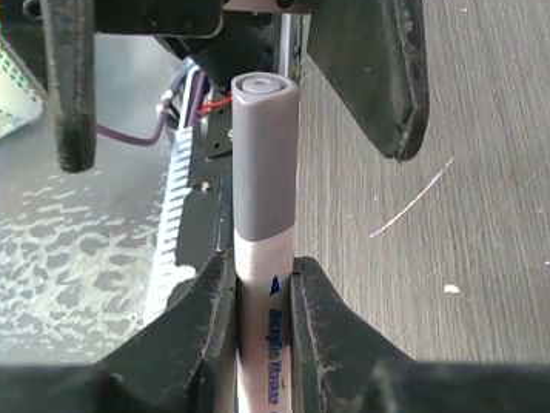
### Looking at this photo, what's the depth of the spot at pixel 473,264? (in mm)
373

### Looking at this photo, what's the depth of the spot at pixel 279,316? (in mm)
129

### Looking at this photo, what's the depth of the spot at pixel 405,116? (in mm)
131

